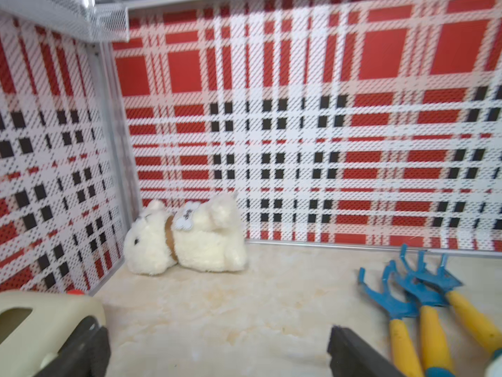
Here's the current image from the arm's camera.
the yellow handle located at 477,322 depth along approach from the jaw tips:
13.1 centimetres
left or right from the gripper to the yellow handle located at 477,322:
right
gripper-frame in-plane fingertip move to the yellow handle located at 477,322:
31.2 centimetres to the right, then 15.6 centimetres down
